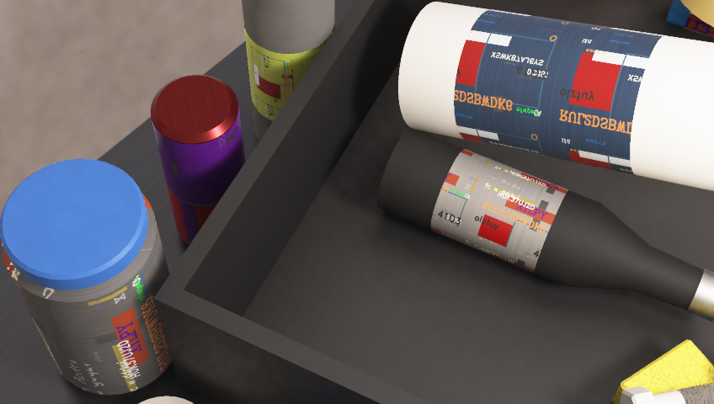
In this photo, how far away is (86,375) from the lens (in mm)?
665

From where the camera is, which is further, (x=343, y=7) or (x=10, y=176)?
(x=10, y=176)

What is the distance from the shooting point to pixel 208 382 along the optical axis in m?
0.66

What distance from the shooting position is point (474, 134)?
708 mm

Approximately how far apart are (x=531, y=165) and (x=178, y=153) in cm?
27.3

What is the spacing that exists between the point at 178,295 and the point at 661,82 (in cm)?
30.3

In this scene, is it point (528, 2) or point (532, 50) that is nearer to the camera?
point (532, 50)

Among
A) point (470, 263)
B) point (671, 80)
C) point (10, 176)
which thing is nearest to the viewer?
point (671, 80)

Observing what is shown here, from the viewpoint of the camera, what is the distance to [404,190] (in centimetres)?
72.3

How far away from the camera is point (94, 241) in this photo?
58.0 cm

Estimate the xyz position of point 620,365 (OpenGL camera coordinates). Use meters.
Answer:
(0.172, -0.106, -0.707)

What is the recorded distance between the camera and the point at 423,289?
2.412 ft

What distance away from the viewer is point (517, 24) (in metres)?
0.69

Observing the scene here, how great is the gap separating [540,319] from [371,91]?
21.0 centimetres

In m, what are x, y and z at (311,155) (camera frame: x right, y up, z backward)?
(-0.030, 0.031, -0.726)

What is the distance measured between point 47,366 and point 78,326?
0.11 metres

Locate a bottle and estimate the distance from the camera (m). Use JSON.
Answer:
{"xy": [532, 224], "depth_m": 0.700}

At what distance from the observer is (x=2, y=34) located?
1.04 m
